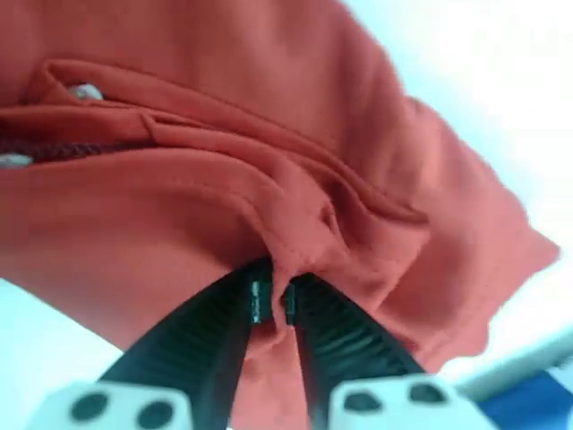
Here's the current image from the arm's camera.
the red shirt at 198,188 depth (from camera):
114 millimetres
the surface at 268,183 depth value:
114 millimetres
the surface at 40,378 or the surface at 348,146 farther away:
the surface at 40,378
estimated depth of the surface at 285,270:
123 millimetres
